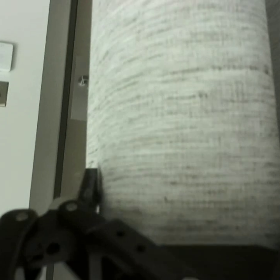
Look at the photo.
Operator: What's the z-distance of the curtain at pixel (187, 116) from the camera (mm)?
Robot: 125 millimeters.
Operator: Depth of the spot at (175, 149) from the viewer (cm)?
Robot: 12.2 centimeters.
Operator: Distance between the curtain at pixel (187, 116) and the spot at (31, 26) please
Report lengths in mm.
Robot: 1428 millimeters.
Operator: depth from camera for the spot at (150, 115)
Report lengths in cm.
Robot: 12.8 centimeters.
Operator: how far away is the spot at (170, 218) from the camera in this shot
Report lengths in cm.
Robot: 11.7 centimeters.
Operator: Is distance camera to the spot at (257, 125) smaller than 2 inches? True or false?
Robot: False.
